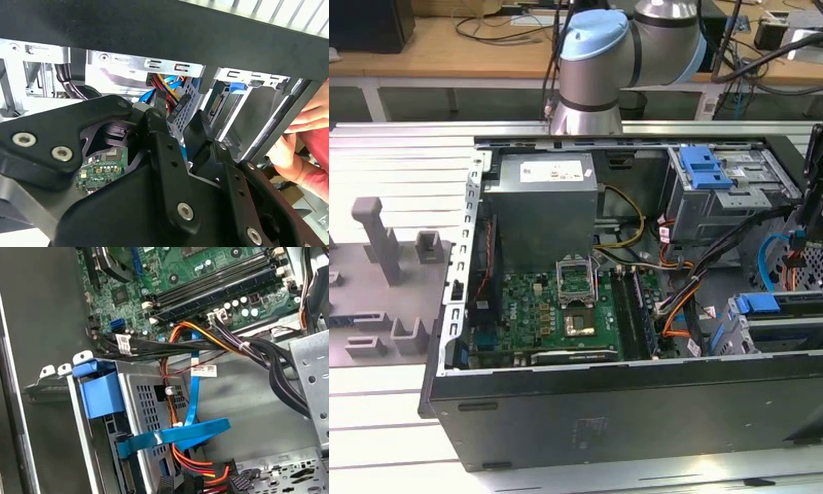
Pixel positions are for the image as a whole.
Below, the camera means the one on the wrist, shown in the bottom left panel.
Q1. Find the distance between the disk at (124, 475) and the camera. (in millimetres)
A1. Approximately 212 mm.

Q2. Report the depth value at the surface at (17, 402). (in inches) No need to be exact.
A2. It's 9 in away.

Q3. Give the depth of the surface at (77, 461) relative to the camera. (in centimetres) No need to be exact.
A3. Depth: 29 cm.

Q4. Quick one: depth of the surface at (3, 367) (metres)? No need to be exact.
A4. About 0.24 m from the camera.

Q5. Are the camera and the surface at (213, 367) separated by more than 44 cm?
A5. no

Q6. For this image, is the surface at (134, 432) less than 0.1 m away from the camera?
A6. no

